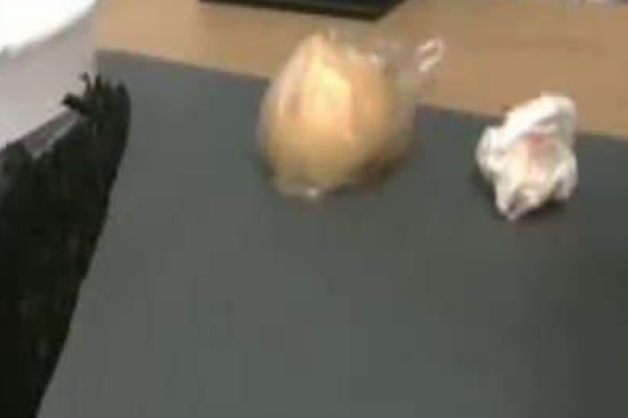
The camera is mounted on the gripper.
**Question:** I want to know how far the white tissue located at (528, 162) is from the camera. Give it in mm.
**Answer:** around 406 millimetres

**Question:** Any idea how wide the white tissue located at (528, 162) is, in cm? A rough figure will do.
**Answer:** around 5 centimetres

